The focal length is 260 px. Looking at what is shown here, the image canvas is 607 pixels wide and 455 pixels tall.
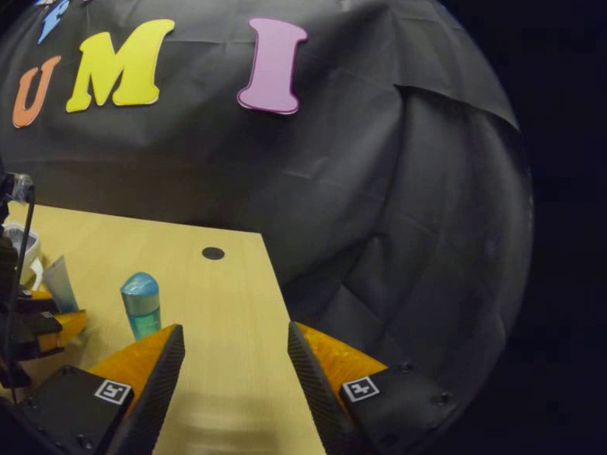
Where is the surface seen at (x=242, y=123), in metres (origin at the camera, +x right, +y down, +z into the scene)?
(-0.144, -0.320, 0.626)

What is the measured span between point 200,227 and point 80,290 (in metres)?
0.430

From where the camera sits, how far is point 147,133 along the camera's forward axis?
21.42 inches

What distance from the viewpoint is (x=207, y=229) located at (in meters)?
0.719

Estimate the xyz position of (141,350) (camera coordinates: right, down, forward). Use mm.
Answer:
(-74, 69, 92)

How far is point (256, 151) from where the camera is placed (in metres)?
0.682

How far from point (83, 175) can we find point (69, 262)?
0.362m

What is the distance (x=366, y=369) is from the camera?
3.72 inches

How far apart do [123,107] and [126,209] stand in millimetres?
353

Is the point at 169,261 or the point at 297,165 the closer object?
the point at 169,261

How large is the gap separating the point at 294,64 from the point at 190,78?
296 mm

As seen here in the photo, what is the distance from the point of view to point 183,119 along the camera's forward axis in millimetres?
558

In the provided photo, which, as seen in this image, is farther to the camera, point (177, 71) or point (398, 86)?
point (398, 86)

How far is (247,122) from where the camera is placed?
0.630 metres

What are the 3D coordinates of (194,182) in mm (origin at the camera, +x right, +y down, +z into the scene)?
(-297, -149, 661)

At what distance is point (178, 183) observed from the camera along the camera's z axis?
646 millimetres

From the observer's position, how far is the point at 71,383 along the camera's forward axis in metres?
0.043

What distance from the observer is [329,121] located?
0.735m

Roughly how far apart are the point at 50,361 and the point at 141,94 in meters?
0.715

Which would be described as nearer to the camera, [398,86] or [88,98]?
[88,98]

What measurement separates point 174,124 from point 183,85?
12.9 centimetres
